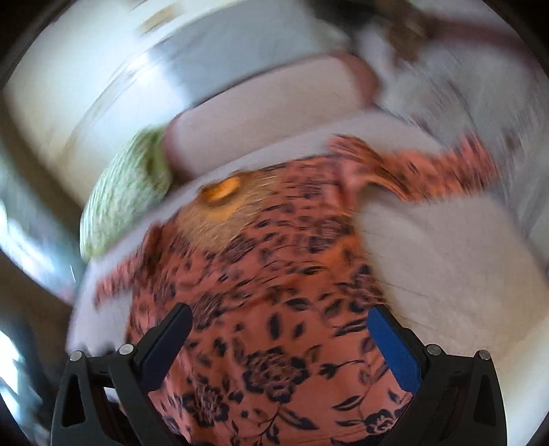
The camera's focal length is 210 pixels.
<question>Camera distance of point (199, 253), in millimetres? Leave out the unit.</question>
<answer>399</answer>
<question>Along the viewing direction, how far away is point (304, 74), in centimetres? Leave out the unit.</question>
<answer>54.8</answer>
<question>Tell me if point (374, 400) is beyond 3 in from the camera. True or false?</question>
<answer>true</answer>
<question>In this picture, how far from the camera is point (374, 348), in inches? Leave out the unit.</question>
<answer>7.5</answer>
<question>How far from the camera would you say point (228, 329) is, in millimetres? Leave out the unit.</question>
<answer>268</answer>
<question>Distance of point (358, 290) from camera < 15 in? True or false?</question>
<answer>true</answer>
